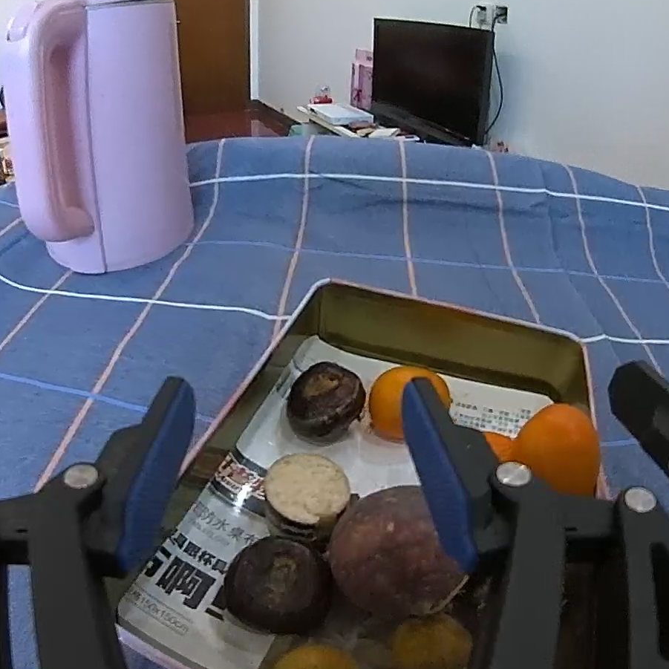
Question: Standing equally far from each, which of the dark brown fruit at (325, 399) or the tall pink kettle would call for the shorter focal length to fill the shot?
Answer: the tall pink kettle

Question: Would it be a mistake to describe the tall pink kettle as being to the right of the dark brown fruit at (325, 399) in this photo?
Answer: yes

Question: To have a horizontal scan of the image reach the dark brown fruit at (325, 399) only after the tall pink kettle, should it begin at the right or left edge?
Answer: left

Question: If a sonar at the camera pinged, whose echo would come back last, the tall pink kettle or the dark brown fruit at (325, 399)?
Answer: the tall pink kettle

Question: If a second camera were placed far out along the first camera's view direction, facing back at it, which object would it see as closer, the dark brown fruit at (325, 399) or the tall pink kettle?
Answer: the tall pink kettle

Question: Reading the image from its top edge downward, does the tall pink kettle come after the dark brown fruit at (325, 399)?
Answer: no

